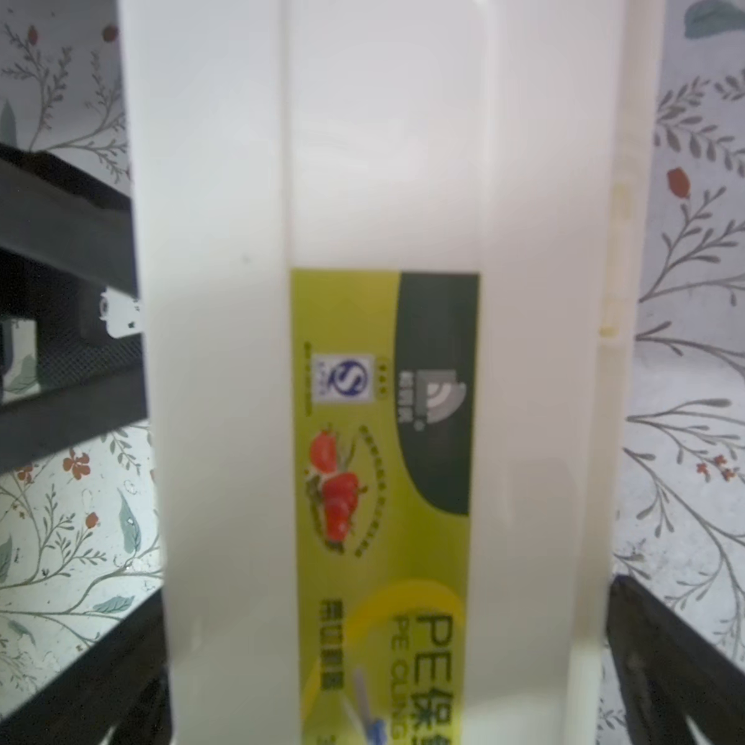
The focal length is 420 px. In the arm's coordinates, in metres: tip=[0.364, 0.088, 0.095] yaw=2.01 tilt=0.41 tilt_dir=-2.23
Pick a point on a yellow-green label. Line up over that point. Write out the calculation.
Yellow-green label: at (385, 329)
Where the gripper would land: (405, 603)
Offset right in the image ≈ 0.001 m
Offset up in the image ≈ 0.058 m
Image right, in the arm's axes = (cos(yaw), sin(yaw)) = (cos(2.01), sin(2.01)) = (-0.425, 0.905)
Image up, in the arm's axes = (-sin(yaw), cos(yaw)) = (-0.905, -0.425)
Move = offset right × image right + offset up × image up = 0.001 × (-0.425, 0.905) + 0.058 × (-0.905, -0.425) = (-0.053, -0.024) m
Target = tip + move = (0.364, 0.088) + (-0.053, -0.024) = (0.311, 0.064) m
Length of the move = √((-0.053)² + (-0.024)²) = 0.058 m
Lined up already (within 0.02 m)? 0.058 ≥ 0.02, so no
